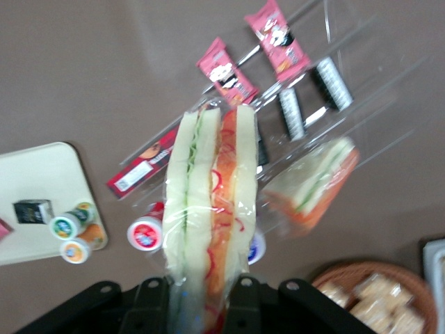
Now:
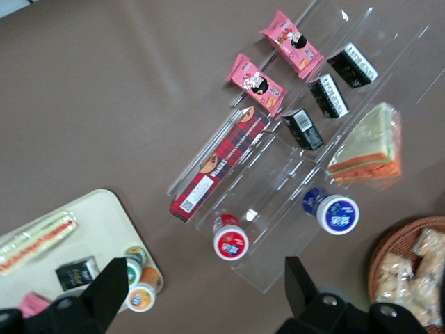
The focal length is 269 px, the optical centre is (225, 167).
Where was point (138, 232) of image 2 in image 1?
[91, 191]
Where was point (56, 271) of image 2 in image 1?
[14, 204]
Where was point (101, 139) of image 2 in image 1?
[70, 94]
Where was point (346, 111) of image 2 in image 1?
[301, 136]
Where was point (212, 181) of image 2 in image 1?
[150, 168]
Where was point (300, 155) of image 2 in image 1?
hidden
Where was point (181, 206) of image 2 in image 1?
[116, 183]
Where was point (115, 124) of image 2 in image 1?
[85, 82]
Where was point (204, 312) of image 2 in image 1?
[139, 278]
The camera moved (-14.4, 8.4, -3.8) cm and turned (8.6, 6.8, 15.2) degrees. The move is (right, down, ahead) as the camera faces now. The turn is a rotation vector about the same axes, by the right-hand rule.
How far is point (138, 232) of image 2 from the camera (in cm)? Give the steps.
Match in image 1: (91, 191)
Lens distortion: small
Corrected for the turn = (91, 191) rotated by (-8.6, -6.8, -15.2) degrees = (61, 278)
Parallax in x = 61 - 138 = -77 px
Pixels from centre = 61 - 225 = -164 px
Depth = (focal length · move right - pixels from centre · move ahead) / parallax = (269 · (-14.4) - (-164) · (-3.8)) / (-77) = (-3873.6 - 623.2) / (-77) = -4496.8 / (-77) = 58.4 cm
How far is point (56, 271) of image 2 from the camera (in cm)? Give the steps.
Match in image 1: (14, 204)
Lens distortion: small
Corrected for the turn = (14, 204) rotated by (-8.6, -6.8, -15.2) degrees = (-30, 321)
Parallax in x = -30 - 56 = -86 px
Pixels from centre = -30 - 225 = -255 px
Depth = (focal length · move right - pixels from centre · move ahead) / parallax = (269 · (-14.4) - (-255) · (-3.8)) / (-86) = (-3873.6 - 969) / (-86) = -4842.6 / (-86) = 56.3 cm
